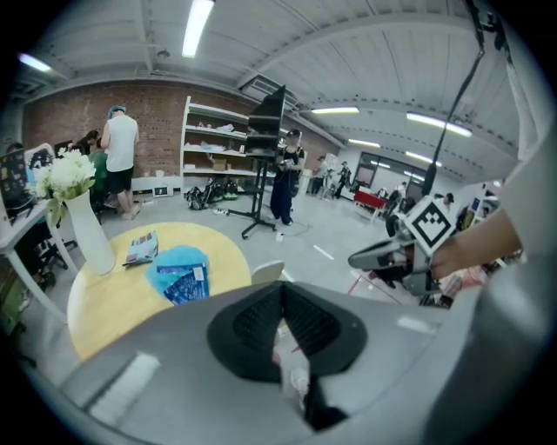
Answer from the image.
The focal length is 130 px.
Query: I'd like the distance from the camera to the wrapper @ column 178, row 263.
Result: Close to 0.9 ft.
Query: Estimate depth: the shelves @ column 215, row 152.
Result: 7.9 ft or so.
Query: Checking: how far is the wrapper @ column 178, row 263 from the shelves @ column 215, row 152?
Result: 9.1 ft
